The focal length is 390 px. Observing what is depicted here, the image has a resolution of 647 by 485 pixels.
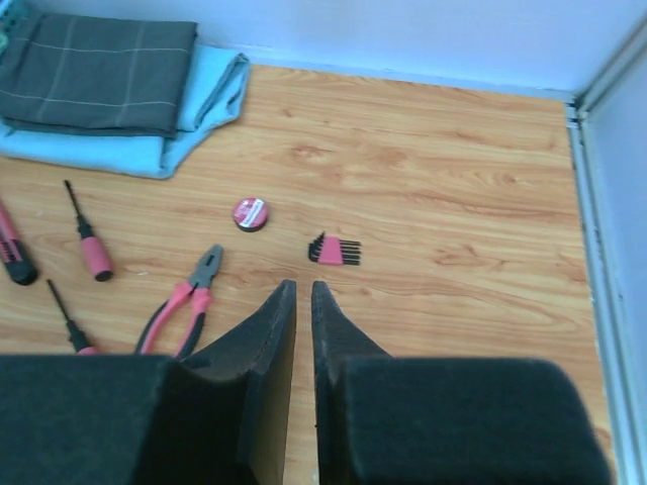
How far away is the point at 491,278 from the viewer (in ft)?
1.52

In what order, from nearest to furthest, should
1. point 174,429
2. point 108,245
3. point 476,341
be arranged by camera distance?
point 174,429
point 476,341
point 108,245

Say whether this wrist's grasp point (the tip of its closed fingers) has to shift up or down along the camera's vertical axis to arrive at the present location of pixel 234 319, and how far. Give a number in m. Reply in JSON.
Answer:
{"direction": "down", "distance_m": 0.070}

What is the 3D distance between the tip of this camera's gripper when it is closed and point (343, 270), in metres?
0.32

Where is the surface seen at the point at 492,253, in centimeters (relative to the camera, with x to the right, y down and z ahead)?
(20.9, 1.6, 47.5)

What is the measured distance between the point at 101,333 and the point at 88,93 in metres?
0.31

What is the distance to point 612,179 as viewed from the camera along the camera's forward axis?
0.54 meters

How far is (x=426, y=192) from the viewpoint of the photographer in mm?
510

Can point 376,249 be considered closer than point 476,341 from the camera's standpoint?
No

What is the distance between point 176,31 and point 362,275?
1.394 ft

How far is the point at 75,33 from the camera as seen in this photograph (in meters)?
0.54

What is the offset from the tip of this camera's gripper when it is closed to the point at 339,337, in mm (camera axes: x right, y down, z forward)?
(11, 3, -58)

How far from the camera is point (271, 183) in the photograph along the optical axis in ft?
1.68

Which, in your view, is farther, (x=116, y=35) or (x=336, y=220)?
(x=116, y=35)

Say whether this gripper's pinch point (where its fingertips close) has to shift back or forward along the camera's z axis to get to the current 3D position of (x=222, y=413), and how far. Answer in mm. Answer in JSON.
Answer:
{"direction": "back", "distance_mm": 99}

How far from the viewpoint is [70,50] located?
20.87 inches

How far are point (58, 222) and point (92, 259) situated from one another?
0.09 metres

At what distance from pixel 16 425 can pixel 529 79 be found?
70.9cm

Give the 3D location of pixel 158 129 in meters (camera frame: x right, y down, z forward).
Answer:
(-0.205, -0.139, 0.495)

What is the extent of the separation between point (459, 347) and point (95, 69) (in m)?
0.58

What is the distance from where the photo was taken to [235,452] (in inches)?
2.49

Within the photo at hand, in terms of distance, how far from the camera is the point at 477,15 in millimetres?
519

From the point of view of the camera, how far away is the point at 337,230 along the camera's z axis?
0.48 m

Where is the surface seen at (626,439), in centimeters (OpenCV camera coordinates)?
(31.5, 20.6, 40.2)

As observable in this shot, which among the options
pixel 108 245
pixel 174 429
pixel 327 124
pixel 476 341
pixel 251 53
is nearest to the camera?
pixel 174 429

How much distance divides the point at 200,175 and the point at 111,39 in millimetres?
233

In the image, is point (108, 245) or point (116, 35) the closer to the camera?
point (108, 245)
